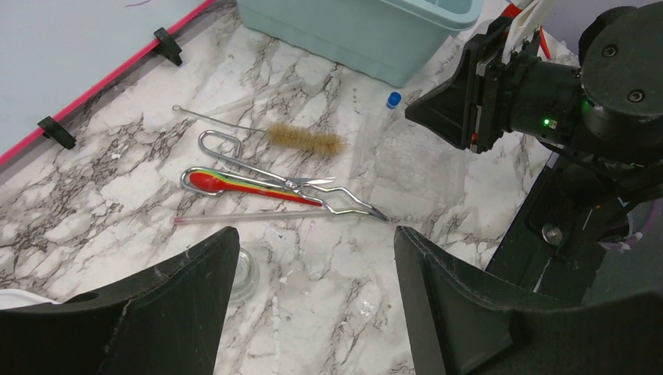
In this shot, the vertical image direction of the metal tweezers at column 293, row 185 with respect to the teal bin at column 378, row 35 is down.
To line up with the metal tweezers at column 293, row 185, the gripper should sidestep left.
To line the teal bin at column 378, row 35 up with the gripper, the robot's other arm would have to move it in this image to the left.
